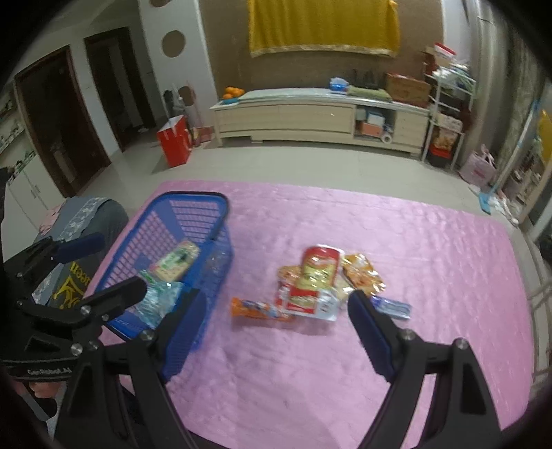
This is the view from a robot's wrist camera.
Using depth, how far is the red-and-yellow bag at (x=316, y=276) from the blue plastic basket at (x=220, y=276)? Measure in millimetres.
about 163 millimetres

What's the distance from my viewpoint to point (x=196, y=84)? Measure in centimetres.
about 156.3 centimetres

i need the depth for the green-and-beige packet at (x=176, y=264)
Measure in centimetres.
about 37.2 centimetres

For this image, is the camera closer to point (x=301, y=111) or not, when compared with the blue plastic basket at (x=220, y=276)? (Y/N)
N

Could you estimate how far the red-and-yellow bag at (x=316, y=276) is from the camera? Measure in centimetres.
about 33.4 centimetres

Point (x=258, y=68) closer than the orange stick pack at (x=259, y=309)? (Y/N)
N

